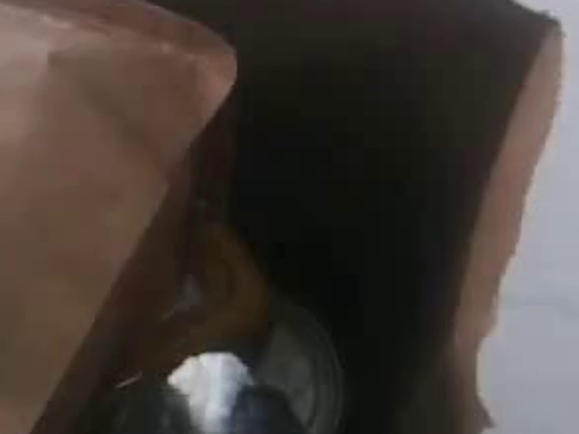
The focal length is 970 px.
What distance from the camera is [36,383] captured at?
0.493 feet

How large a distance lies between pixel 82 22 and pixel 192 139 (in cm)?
3.4

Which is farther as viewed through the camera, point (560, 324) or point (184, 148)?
point (560, 324)

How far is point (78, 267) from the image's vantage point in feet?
0.531

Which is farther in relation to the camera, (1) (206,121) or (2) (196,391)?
(1) (206,121)

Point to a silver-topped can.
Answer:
(305,363)

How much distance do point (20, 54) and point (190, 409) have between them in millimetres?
98

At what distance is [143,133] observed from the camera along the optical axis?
0.180 meters

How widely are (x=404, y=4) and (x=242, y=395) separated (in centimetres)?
12.6

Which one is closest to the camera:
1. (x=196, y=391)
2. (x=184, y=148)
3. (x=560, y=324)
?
(x=196, y=391)

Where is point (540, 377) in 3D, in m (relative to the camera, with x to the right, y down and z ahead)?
(0.113, 0.073, 0.456)

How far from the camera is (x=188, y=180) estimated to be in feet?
0.627

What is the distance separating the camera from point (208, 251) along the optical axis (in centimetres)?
23.0

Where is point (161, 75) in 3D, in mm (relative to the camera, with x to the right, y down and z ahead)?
(-25, -28, 187)

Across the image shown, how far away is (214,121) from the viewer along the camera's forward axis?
0.622 feet

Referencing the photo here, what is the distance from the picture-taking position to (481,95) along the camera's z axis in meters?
0.217

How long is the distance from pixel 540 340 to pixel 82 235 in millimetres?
340

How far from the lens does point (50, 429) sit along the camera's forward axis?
0.155 meters
